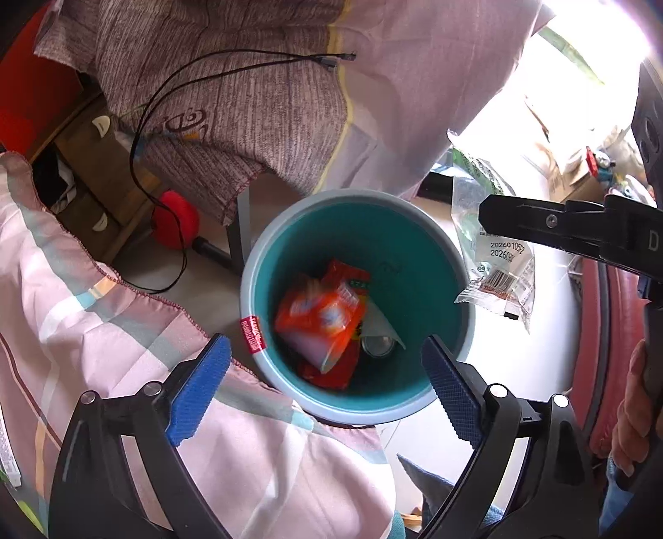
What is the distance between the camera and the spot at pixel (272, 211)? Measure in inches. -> 28.7in
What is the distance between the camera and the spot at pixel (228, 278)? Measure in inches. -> 24.9in
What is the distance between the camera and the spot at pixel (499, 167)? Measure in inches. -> 38.7in
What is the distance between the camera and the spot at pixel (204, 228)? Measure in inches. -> 26.7in
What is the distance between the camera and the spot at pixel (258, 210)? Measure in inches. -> 28.6in
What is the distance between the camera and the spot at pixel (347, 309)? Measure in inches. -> 13.3in
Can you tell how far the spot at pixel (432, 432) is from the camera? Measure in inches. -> 21.4in
